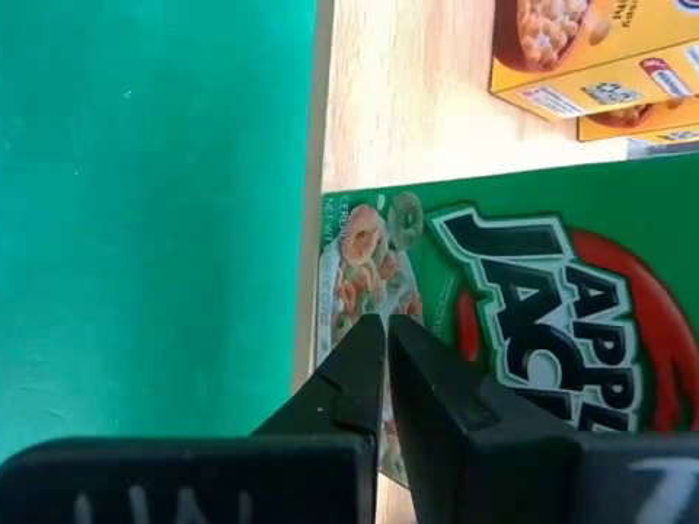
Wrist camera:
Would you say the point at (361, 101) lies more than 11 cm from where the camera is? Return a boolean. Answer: true
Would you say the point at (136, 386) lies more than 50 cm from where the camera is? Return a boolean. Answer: false
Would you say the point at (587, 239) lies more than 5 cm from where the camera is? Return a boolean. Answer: true
